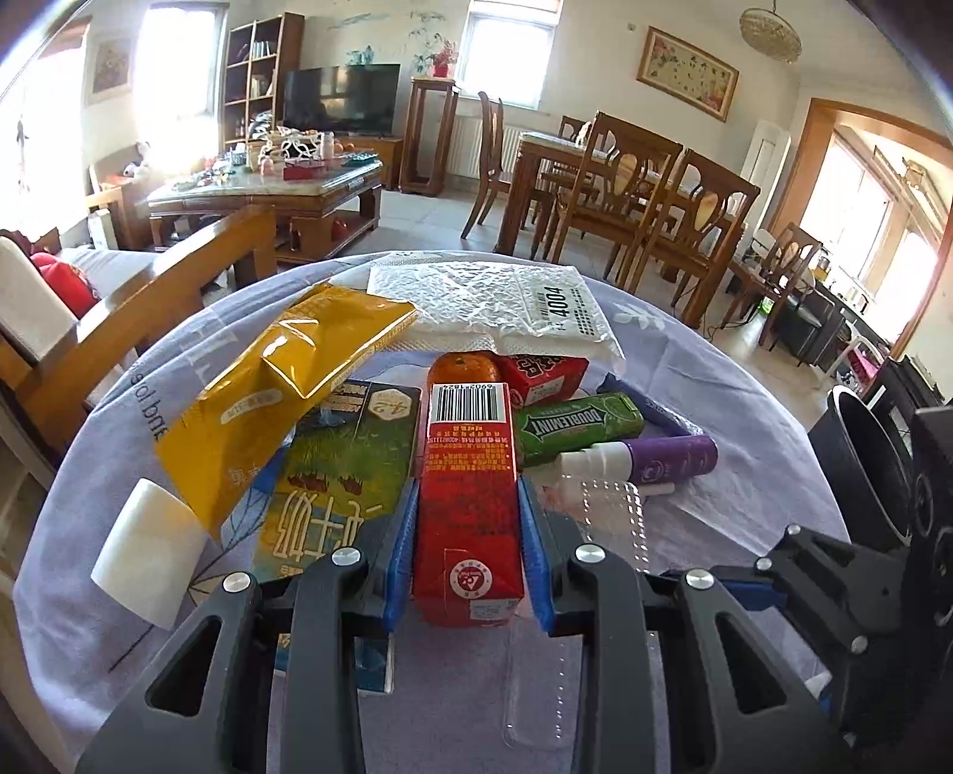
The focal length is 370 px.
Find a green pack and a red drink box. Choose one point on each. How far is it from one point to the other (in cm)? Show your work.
Green pack: pixel (547, 431), depth: about 17.7 cm
Red drink box: pixel (468, 571), depth: about 9.0 cm
Offset in the image plane: about 4.9 cm
Depth offset = 17.7 - 9.0 = 8.7 cm
Straight-line distance = sqrt(offset in the image plane^2 + depth offset^2) = sqrt(4.9^2 + 8.7^2) = 10.0 cm
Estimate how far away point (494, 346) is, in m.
0.189
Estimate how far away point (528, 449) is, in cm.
17.3
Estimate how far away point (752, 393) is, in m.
0.272
